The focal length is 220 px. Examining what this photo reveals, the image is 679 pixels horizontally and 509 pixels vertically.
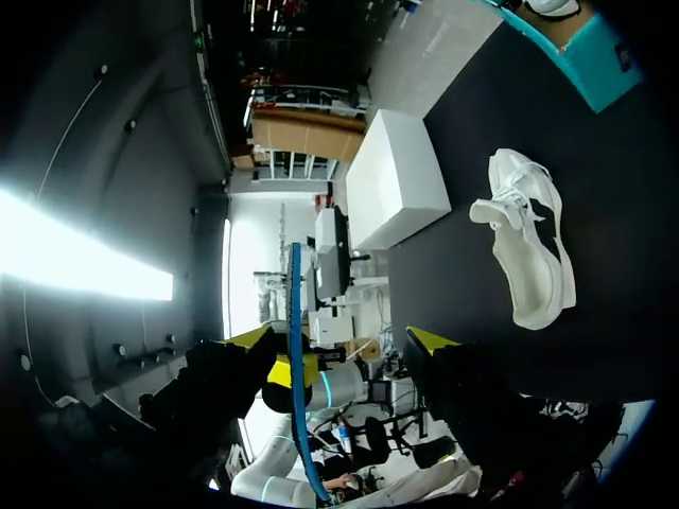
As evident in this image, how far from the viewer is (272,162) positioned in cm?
418.0

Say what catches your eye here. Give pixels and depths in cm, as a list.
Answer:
- insole [295,362]: 11.6 cm

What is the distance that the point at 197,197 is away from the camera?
14.088 ft

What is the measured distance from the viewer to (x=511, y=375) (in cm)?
28.0

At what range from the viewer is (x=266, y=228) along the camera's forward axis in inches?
182.84

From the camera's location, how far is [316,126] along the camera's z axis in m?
2.929

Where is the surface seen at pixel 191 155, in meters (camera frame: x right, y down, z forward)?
(-2.852, -1.816, 3.318)

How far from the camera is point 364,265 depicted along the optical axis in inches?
112.46

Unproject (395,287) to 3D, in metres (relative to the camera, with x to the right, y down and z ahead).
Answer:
(0.194, 0.134, 0.780)

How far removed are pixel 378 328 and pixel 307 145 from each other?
2.945m

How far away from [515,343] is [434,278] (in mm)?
292

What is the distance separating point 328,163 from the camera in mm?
4737

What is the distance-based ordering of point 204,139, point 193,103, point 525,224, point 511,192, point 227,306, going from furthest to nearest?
1. point 227,306
2. point 204,139
3. point 193,103
4. point 511,192
5. point 525,224

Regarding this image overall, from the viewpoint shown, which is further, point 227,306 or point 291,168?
point 291,168

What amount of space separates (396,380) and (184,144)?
15.008 ft

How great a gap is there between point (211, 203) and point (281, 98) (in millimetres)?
2965

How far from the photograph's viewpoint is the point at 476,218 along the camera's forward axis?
243 mm
